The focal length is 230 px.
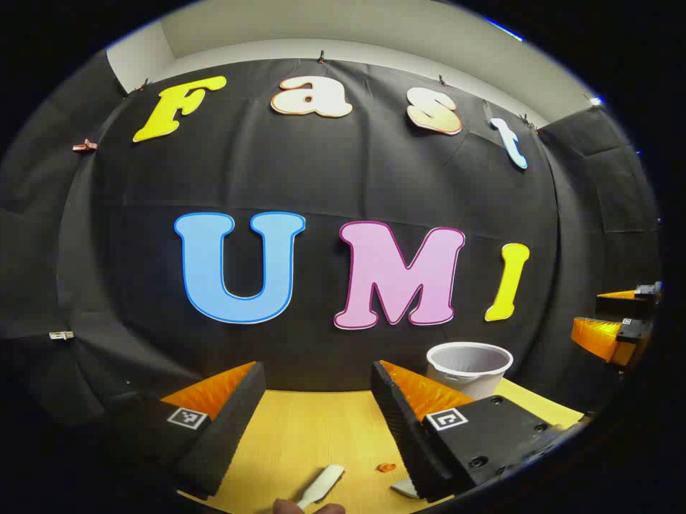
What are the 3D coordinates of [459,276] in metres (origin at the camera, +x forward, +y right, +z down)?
(0.577, 0.325, 0.059)

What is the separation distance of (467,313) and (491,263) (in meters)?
0.19

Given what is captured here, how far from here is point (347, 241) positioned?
523mm

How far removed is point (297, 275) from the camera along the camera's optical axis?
51.5cm

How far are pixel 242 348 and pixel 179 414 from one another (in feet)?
1.75

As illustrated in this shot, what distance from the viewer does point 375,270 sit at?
0.54m

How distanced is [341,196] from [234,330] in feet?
1.49

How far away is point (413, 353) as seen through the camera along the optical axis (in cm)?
59.6

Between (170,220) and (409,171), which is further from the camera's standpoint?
(409,171)

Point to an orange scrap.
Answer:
[386, 467]

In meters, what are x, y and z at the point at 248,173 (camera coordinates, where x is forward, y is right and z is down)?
(0.470, -0.216, -0.225)

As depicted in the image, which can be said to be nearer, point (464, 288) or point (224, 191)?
point (224, 191)

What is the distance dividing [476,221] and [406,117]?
1.300 feet

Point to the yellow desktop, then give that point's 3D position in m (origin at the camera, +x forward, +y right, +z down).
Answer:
(301, 435), at (0.382, -0.080, 0.485)

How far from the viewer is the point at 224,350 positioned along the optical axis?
1.634 ft

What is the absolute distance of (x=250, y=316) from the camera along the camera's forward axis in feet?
1.61

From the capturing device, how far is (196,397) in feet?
0.25

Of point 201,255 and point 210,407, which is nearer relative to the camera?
point 210,407

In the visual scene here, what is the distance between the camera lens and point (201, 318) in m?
0.47
